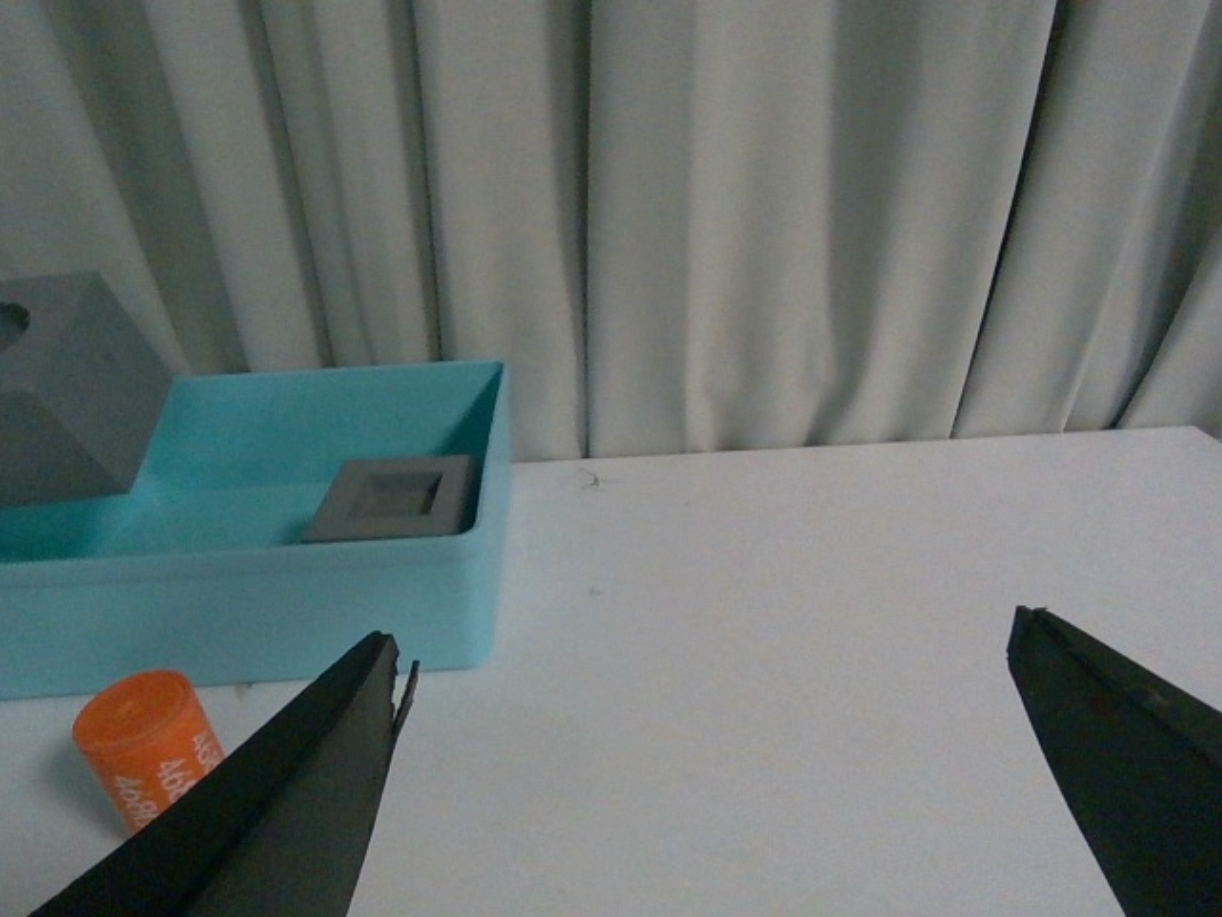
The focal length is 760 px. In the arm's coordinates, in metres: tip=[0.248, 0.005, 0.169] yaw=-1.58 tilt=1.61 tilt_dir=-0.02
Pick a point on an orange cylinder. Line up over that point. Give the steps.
Orange cylinder: pixel (142, 734)
Where the gripper would land: below the picture
Gap right in the picture ≈ -0.209 m
Gap up in the picture ≈ 0.149 m
Picture right, in the arm's axes = (cos(yaw), sin(yaw)) = (cos(-1.58), sin(-1.58)) = (-0.009, -1.000)
Picture up, in the arm's axes = (-sin(yaw), cos(yaw)) = (1.000, -0.009)
Move = gap right · picture right + gap up · picture up = -0.209 · (-0.009, -1.000) + 0.149 · (1.000, -0.009) = (0.151, 0.208) m
New position = tip + move = (0.248, 0.005) + (0.151, 0.208) = (0.399, 0.213) m
Length of the move = √(0.151² + 0.208²) = 0.257 m
Already lined up (within 0.02 m)? 0.257 ≥ 0.02, so no
